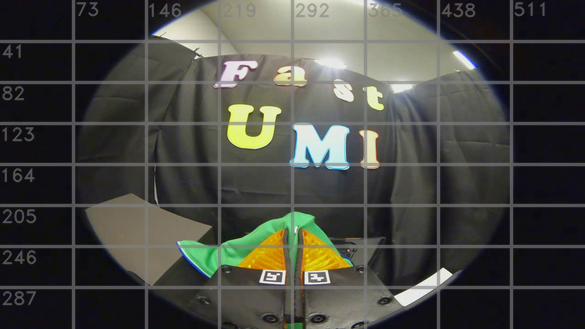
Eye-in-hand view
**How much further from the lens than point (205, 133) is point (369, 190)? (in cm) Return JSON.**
{"result_cm": 17.0}

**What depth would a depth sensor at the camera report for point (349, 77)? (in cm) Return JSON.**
{"result_cm": 90.4}

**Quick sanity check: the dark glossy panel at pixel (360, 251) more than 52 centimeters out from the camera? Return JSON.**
{"result": false}

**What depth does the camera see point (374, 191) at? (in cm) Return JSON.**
{"result_cm": 93.2}

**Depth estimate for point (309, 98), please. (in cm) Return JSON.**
{"result_cm": 84.5}

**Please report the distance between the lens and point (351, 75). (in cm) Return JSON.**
{"result_cm": 90.7}

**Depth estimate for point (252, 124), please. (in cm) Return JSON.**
{"result_cm": 81.2}

